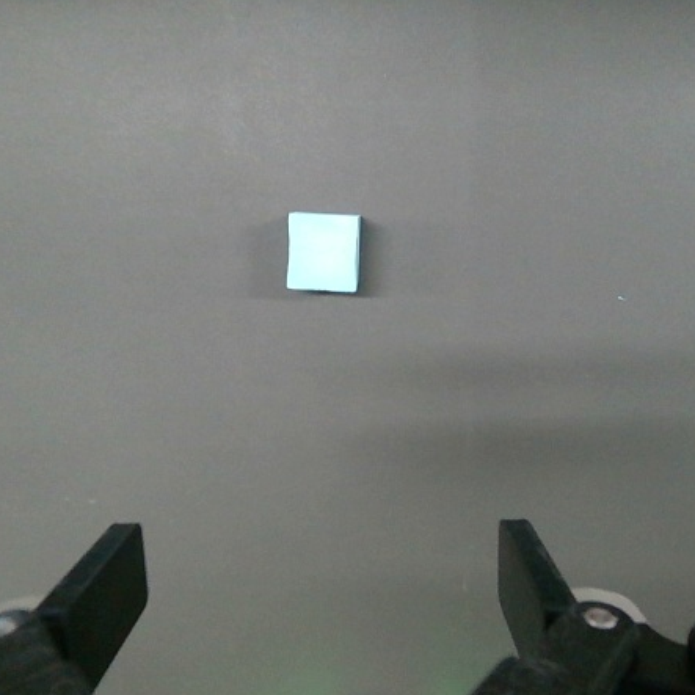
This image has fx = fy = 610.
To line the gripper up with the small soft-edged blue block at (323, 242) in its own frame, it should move 0.9 inches left and 4.2 inches up.
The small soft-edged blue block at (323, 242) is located 14.6 inches from the end effector's fingertips.
